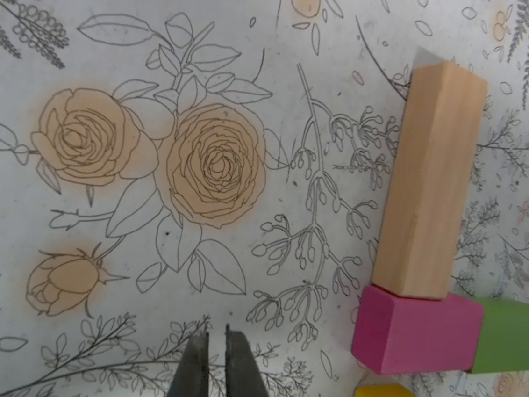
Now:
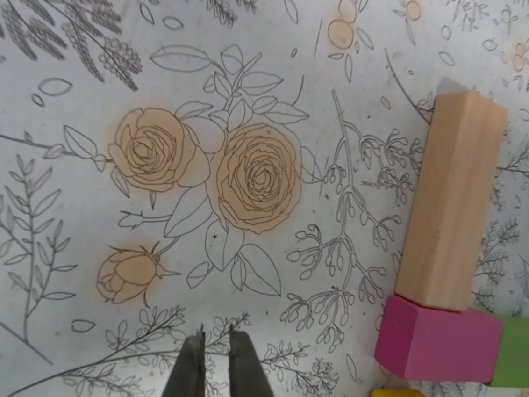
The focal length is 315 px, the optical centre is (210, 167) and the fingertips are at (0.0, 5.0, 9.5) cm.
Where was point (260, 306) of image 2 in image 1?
[223, 307]
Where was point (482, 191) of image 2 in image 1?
[460, 172]
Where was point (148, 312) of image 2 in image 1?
[92, 323]
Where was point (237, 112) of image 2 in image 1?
[187, 91]
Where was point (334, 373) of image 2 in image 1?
[307, 372]
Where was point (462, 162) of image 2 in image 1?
[440, 141]
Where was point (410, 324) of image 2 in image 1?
[387, 316]
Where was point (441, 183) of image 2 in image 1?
[418, 164]
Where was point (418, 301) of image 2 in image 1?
[395, 292]
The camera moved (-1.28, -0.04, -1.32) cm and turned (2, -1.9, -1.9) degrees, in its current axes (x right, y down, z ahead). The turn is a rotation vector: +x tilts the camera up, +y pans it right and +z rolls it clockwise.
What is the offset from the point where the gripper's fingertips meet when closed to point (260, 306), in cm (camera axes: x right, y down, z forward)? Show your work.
Match in image 1: (223, 307)
Lens distortion: small
Without the rotation = (223, 307) rotated by (-2, 1.9, 1.9) degrees = (229, 321)
Disparity in x = 229 − 260 = -31 px
Pixels from centre = 229 − 210 = 19 px
Depth = (focal length × move right − pixels from centre × move ahead) / disparity = (315 × (-1.28) − 19 × (-1.32)) / (-31) = (-403.2 − (-25.08)) / (-31) = -378.12 / (-31) = 12.2 cm
Right of the camera ≈ 2.0 cm
Down from the camera ≈ 5.0 cm
Offset = (right, down, depth) − fingertips = (2.0, 5.0, 12.2) − (0.0, 5.0, 9.5) = (2.0, 0.0, 2.7) cm
Between the fingers? no
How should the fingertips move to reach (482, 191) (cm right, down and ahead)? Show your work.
Match in image 1: (460, 172)
Lens distortion: small
Without the rotation = (460, 172) rotated by (-2, 1.9, 1.9) degrees = (477, 192)
Disparity in x = 477 − 482 = -5 px, too small to triangulate
Depth ≈ 13.8 cm
Right of the camera = (x − centre x) × depth / focal length = (482 − 210) × 13.8 / 315 = 11.9 cm
Down from the camera = (y − centre y) × depth / focal length = (191 − 167) × 13.8 / 315 = 1.1 cm
Offset = (right, down, depth) − fingertips = (11.9, 1.1, 13.8) − (0.0, 5.0, 9.5) = (11.9, -3.9, 4.3) cm
Between the fingers? no
